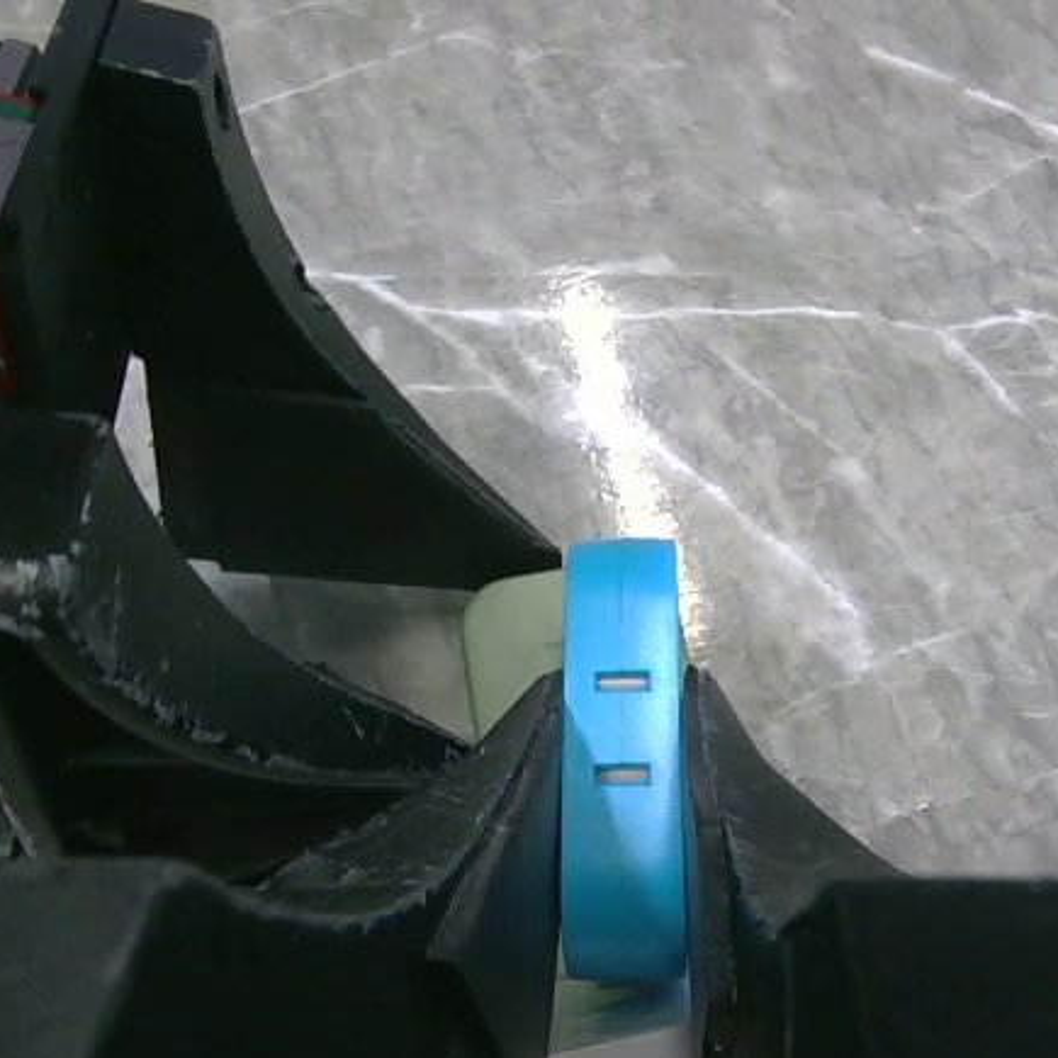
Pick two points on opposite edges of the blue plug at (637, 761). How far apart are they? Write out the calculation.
True size ≈ 1.3 cm
Endpoints: (563, 761), (682, 761)
Size in the image = 682 − 563 = 119 px
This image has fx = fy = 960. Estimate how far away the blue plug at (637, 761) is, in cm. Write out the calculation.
Depth = focal length × true size / size in the image = 960 × 1.3 / 119 = 10.5 cm
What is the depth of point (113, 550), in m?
0.088
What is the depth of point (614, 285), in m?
0.240
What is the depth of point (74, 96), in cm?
11.3
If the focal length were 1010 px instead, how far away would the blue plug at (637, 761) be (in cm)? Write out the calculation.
Depth = focal length × true size / size in the image = 1010 × 1.3 / 119 = 11.0 cm
